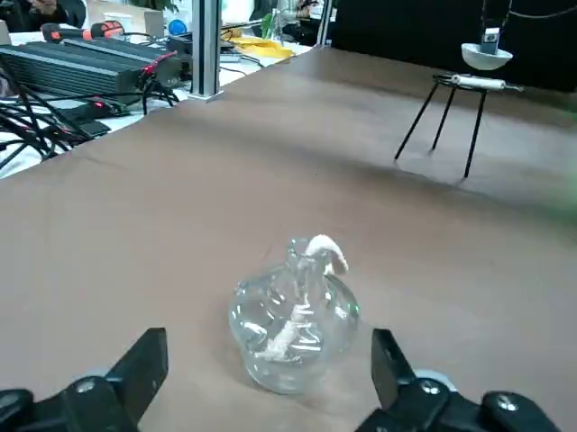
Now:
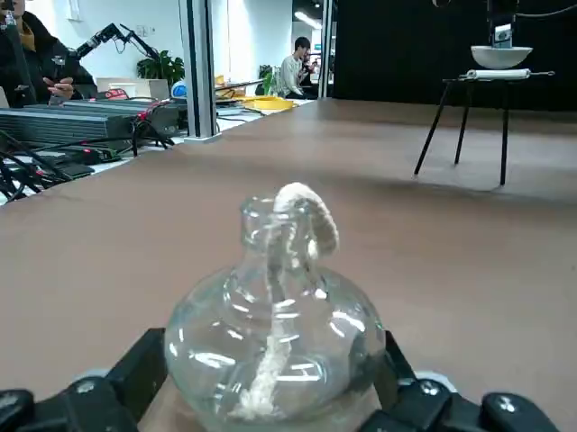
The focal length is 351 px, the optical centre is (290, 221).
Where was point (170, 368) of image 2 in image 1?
[230, 323]
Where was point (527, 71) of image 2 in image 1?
[502, 83]
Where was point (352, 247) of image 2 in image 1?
[336, 231]
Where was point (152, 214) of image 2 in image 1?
[173, 184]
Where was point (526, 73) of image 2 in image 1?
[501, 85]
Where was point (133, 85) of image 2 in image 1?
[129, 17]
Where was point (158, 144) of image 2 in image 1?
[161, 95]
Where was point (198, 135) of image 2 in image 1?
[202, 93]
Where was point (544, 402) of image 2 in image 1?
[441, 355]
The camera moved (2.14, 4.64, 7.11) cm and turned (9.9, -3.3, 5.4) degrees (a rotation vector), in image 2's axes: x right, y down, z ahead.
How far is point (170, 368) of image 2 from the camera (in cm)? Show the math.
Match in image 1: (230, 323)
Lens distortion: small
Corrected for the turn = (230, 323) rotated by (-9.9, 3.3, -5.4) degrees = (261, 397)
Shift in x = 261 - 170 = 91 px
Pixels from centre = 261 - 290 = -29 px
Depth = (focal length * move right - pixels from centre * move ahead) / shift = (351 * 2.14 - (-29) * 7.11) / 91 = (751.14 - (-206.19)) / 91 = 957.33 / 91 = 10.5 cm
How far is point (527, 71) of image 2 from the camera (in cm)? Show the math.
Match in image 1: (502, 83)
Lens distortion: small
Corrected for the turn = (502, 83) rotated by (-9.9, 3.3, -5.4) degrees = (507, 126)
Shift in y = 126 - 71 = 55 px
Pixels from centre = 126 - 221 = -95 px
Depth = (focal length * move down - pixels from centre * move ahead) / shift = (351 * 4.64 - (-95) * 7.11) / 55 = (1628.64 - (-675.45)) / 55 = 2304.09 / 55 = 41.9 cm
